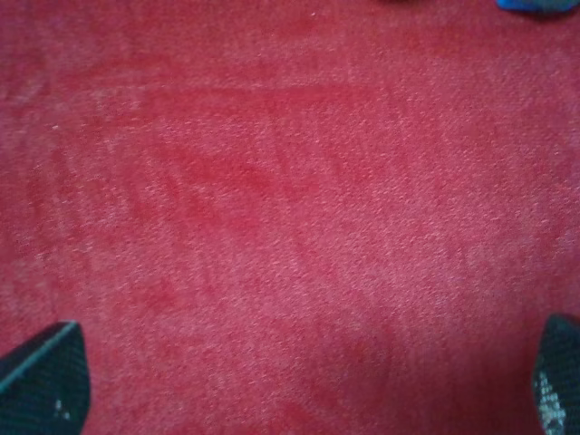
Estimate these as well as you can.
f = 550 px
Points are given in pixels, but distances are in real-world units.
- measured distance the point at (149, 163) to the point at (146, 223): 39 mm
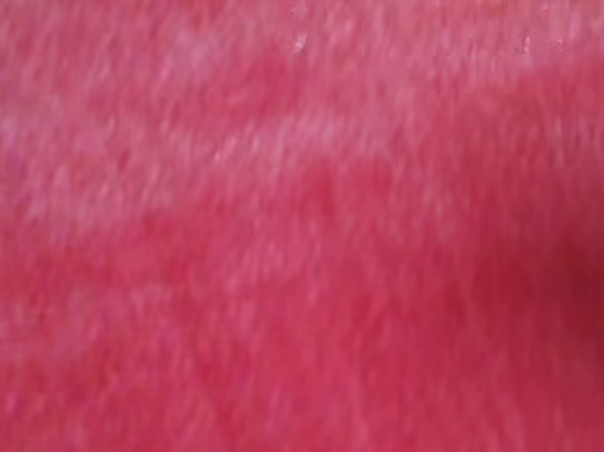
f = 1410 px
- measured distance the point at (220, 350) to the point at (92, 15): 75 mm
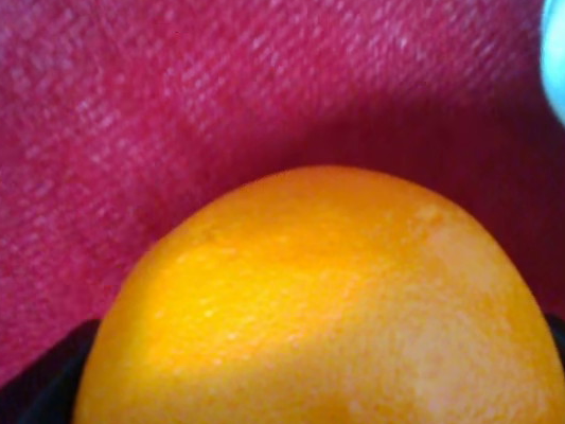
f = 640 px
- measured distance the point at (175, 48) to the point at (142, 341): 72 mm
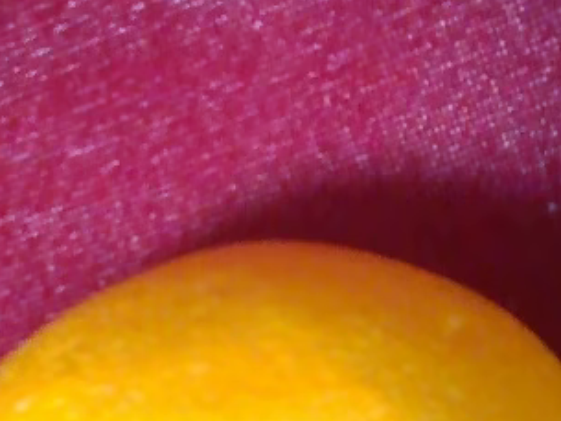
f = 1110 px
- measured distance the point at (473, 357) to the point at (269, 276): 18 mm
